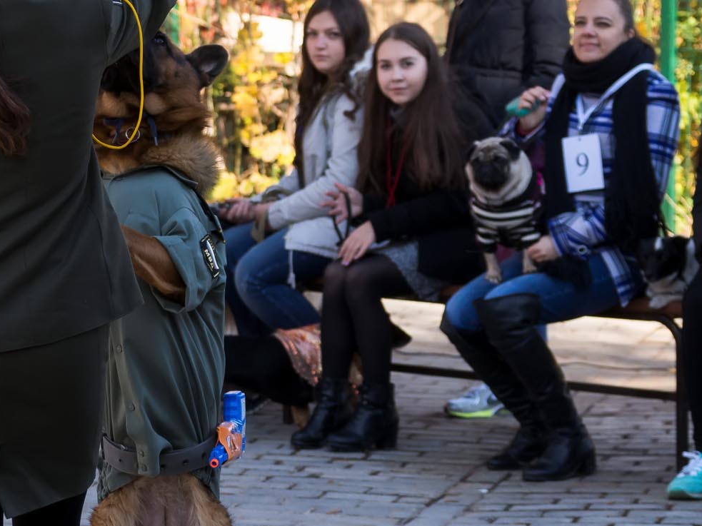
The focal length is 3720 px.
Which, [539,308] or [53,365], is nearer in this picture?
[53,365]

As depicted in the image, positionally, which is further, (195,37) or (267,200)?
(195,37)

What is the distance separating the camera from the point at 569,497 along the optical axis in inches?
523

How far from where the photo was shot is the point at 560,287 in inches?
544

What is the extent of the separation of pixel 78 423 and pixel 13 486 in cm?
21

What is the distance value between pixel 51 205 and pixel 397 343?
8.85 metres

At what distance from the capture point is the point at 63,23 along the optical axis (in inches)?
283

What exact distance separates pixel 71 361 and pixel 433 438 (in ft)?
25.6

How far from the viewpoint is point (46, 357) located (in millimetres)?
7365

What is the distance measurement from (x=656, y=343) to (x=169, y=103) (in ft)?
33.4

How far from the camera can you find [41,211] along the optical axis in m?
7.28

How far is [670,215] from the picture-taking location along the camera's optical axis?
19696 mm

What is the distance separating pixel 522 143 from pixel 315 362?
1.45 m

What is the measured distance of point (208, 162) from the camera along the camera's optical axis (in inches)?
343

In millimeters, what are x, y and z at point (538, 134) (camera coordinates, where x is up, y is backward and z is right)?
(493, -14337, 719)

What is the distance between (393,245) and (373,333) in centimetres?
36

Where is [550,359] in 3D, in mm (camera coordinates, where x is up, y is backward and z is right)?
(-359, -13878, 740)

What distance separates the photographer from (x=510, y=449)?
1413cm

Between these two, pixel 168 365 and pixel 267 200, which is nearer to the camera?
pixel 168 365

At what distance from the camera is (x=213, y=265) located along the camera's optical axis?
862cm

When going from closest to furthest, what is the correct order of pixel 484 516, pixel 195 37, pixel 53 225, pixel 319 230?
pixel 53 225 → pixel 484 516 → pixel 319 230 → pixel 195 37

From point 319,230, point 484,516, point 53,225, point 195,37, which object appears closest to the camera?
point 53,225

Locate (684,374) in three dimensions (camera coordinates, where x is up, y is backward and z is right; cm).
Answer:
(-40, -1354, 121)
